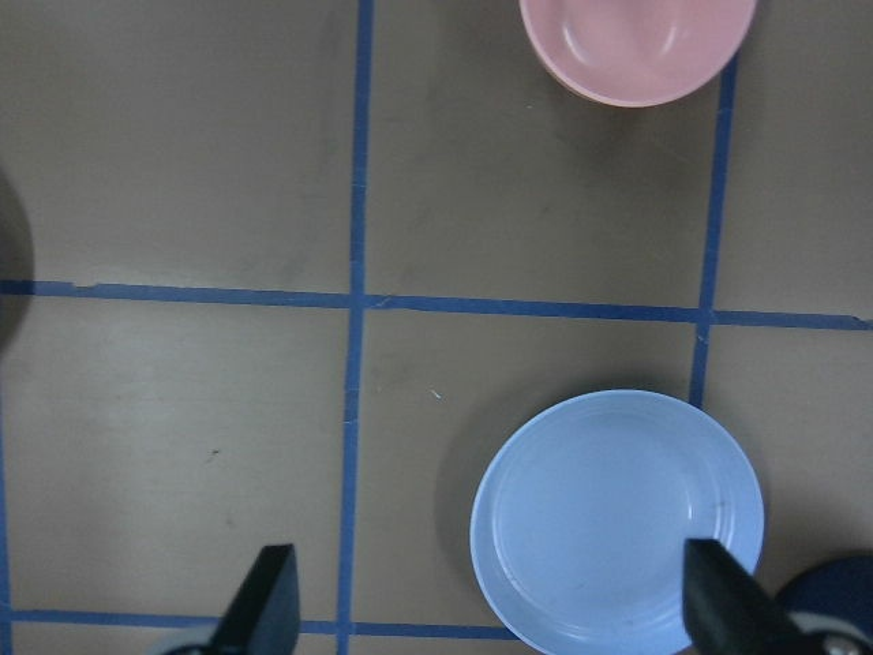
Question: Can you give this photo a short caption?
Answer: Round dishes sit on a brownish surface marked with a grid of blue lines.

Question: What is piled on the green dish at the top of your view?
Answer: The dish at the top is pink, not green, and nothing can be seen piled on it.

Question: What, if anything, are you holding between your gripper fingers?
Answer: Nothing

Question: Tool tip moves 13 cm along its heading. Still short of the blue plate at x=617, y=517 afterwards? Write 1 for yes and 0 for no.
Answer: 1

